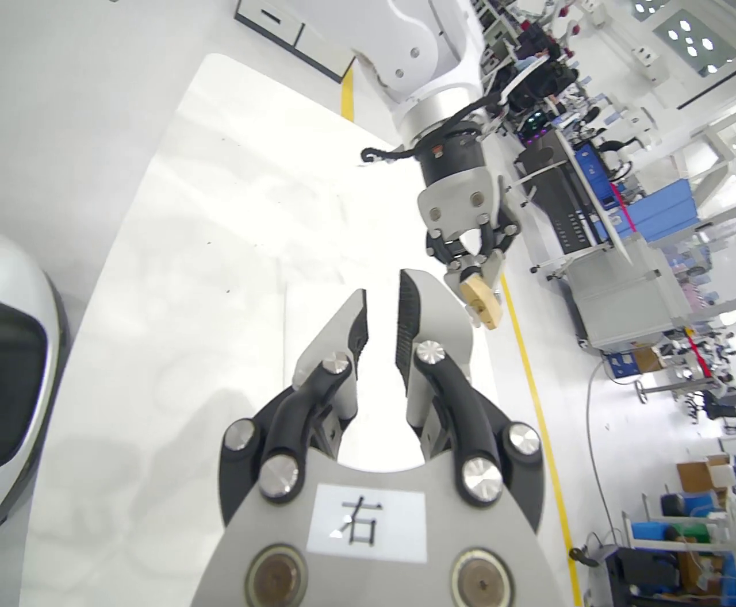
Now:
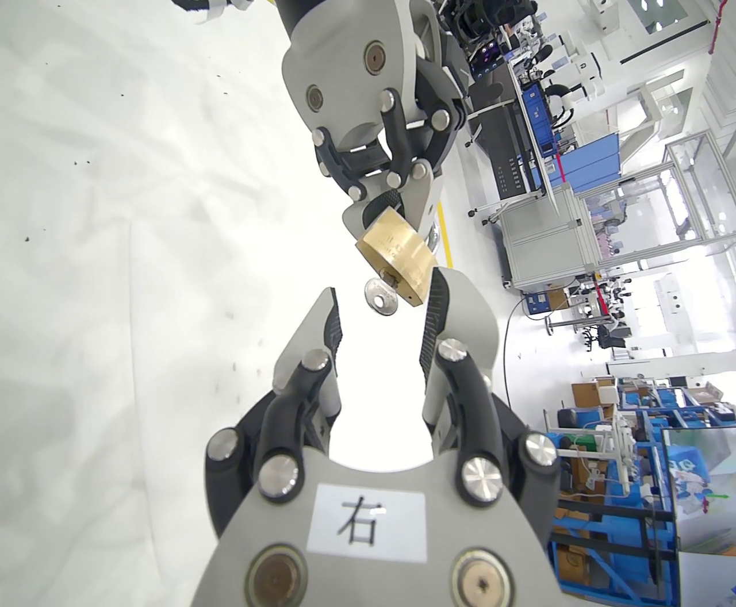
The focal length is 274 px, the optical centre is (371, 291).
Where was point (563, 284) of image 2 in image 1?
[650, 341]
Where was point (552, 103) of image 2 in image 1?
[607, 158]
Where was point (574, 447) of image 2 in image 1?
[682, 539]
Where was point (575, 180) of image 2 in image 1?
[646, 229]
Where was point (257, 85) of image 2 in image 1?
[350, 187]
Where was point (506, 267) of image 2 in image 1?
[580, 324]
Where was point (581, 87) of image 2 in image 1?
[636, 140]
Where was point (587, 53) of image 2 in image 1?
[637, 108]
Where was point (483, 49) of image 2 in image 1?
[530, 119]
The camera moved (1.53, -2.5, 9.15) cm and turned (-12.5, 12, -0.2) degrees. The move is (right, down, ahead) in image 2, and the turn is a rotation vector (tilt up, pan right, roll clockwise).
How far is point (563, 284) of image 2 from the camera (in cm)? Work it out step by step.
Same point in image 1: (650, 341)
Lens distortion: too large to triangulate
Depth ≈ 295.4 cm
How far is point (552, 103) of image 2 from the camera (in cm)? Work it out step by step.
Same point in image 1: (607, 158)
Lens distortion: too large to triangulate
Depth ≈ 302.4 cm
